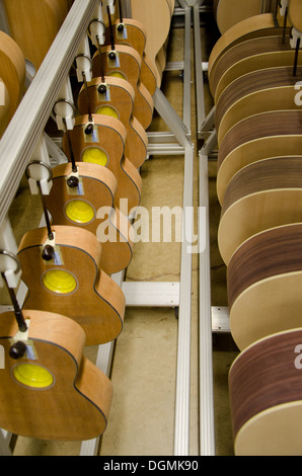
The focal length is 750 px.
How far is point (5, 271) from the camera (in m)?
1.86
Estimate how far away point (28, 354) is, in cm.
193.6
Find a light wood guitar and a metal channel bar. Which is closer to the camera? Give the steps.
Light wood guitar: pixel (72, 282), depth ≈ 217.2 cm
Metal channel bar: pixel (205, 315), depth ≈ 269.1 cm
Compare the depths: 217.2 < 269.1
Closer: light wood guitar
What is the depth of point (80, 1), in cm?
243.2
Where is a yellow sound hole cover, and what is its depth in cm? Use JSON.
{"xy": [32, 376], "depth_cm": 200.4}
